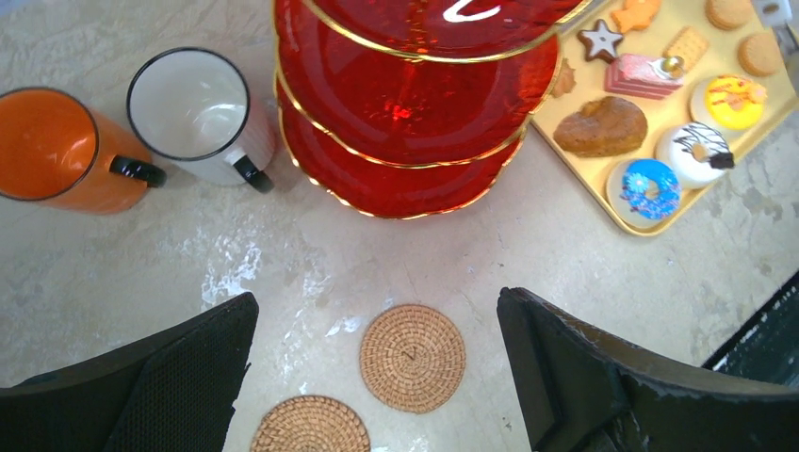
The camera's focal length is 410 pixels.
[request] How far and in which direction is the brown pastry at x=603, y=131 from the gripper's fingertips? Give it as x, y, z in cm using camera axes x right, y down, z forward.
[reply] [20.4, -12.3, 25.1]
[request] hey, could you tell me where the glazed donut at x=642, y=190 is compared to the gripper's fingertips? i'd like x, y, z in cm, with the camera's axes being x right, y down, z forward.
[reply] [23.1, -6.2, 23.2]
